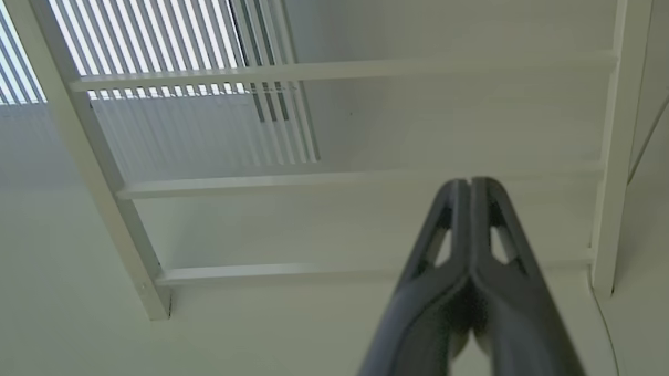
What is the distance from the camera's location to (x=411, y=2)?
917 millimetres

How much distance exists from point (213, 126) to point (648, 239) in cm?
85.5

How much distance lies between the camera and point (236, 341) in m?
1.125

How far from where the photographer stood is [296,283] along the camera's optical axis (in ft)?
3.682

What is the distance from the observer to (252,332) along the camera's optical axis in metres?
1.123

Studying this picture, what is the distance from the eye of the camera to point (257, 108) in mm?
1024

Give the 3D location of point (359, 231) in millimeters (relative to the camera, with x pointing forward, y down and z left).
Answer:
(1097, 87, -54)

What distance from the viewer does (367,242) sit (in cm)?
109.2

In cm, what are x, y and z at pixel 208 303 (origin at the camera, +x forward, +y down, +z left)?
(114.6, 22.4, 23.7)

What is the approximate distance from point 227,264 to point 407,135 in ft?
1.423

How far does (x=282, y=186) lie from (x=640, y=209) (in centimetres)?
69.8

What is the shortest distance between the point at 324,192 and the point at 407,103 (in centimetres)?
24.2

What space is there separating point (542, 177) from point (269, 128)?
1.728 ft

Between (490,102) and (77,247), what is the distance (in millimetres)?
890

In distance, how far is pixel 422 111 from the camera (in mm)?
1045

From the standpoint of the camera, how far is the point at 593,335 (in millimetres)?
953

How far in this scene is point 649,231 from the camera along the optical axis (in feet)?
3.163

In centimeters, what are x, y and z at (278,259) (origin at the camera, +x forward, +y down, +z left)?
(111.8, 13.9, 10.3)
